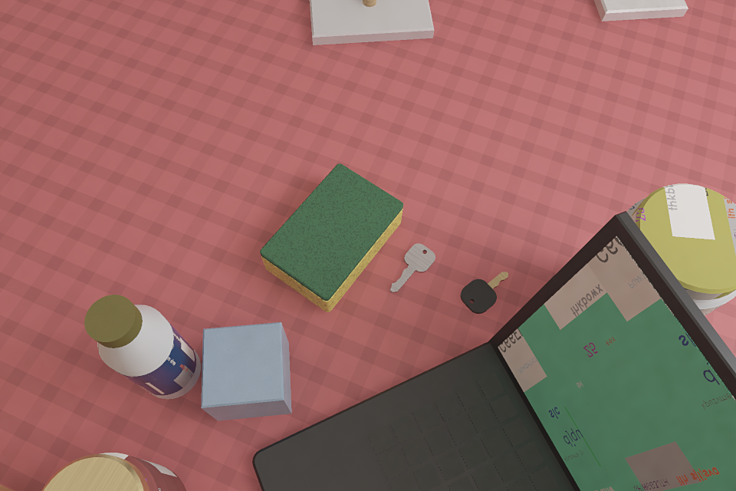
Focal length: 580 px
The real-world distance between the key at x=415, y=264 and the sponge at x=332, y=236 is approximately 79 mm.
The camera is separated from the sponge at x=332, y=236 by 485 mm.
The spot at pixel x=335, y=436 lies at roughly 437 mm from the camera.
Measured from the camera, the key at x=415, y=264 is 510 mm away.
